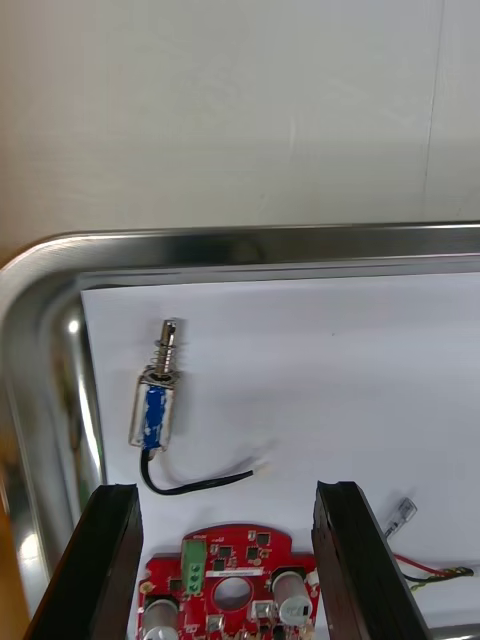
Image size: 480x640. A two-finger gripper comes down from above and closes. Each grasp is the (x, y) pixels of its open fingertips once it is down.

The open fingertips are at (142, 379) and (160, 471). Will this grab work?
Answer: No

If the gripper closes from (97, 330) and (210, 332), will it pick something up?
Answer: No

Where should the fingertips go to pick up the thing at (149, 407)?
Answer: [[104, 404], [198, 418]]

